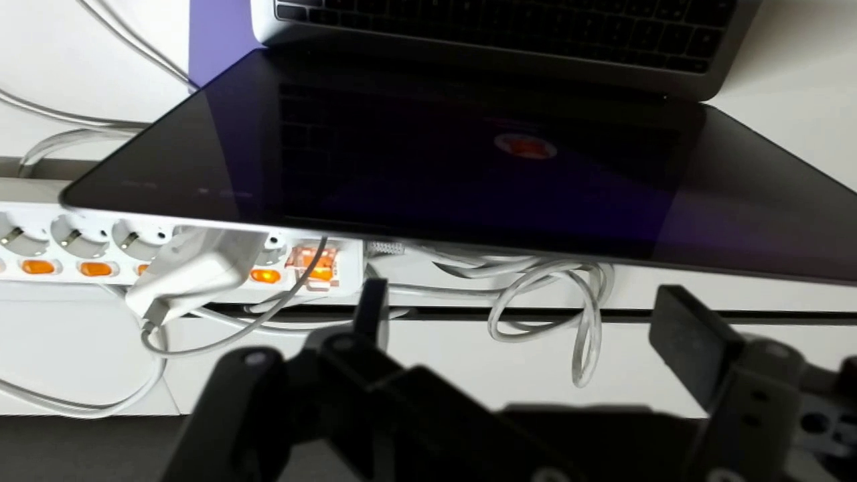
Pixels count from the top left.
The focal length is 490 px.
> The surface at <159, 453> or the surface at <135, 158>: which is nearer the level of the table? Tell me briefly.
The surface at <159, 453> is lower.
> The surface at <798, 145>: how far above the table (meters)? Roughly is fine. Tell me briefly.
Its height is 0.00 m.
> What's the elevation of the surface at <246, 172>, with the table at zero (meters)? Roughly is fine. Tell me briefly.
It's 0.18 m up.
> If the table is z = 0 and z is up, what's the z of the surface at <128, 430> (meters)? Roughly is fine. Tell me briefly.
It's 0.00 m up.
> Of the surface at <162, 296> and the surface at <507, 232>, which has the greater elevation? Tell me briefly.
The surface at <507, 232> is higher.
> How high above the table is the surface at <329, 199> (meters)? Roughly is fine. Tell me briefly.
It's 0.20 m up.
